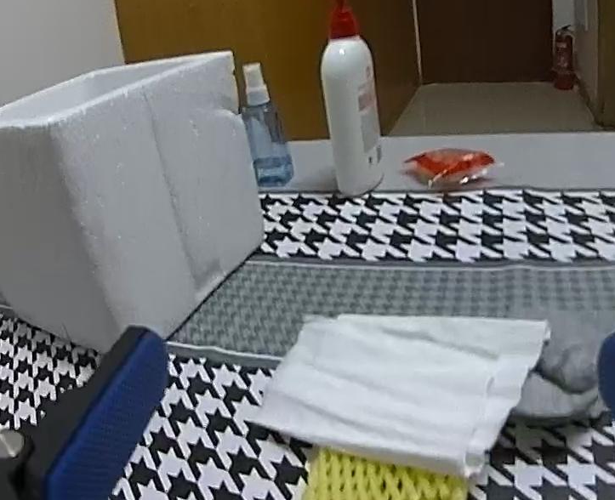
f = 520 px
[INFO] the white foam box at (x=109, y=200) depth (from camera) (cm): 28.4
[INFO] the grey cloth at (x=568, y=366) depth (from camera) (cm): 21.0
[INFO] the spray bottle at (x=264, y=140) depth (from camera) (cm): 53.4
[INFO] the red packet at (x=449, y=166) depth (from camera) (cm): 46.5
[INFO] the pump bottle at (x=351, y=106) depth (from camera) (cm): 45.2
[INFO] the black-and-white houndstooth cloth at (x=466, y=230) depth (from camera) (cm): 40.4
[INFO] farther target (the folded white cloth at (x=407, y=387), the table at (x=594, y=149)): table
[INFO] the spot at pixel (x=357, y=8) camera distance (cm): 231.3
